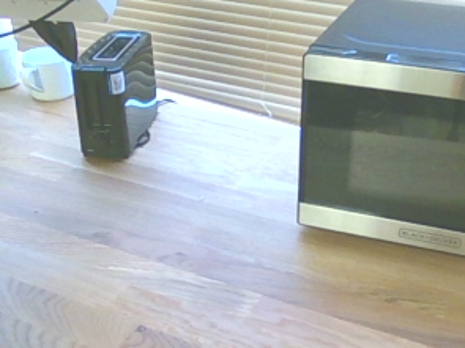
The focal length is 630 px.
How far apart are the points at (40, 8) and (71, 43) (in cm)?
7.7
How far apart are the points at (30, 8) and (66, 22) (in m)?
0.05
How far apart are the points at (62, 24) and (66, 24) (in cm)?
1.0
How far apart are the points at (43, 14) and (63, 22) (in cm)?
2.8
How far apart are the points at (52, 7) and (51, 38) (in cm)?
7.9
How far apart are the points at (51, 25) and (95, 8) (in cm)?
9.5
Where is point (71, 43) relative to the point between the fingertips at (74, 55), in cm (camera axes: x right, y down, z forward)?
0.8, -0.9, -4.0
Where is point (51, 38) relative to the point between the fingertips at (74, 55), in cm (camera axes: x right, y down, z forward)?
-1.8, -1.4, -4.5
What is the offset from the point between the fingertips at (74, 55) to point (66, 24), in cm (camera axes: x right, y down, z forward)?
1.1, -2.8, -6.8
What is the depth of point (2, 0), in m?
0.79
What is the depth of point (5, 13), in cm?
80.9
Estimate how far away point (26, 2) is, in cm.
78.3
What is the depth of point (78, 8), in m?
0.78
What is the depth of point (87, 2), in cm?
76.4
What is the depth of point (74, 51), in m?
0.88
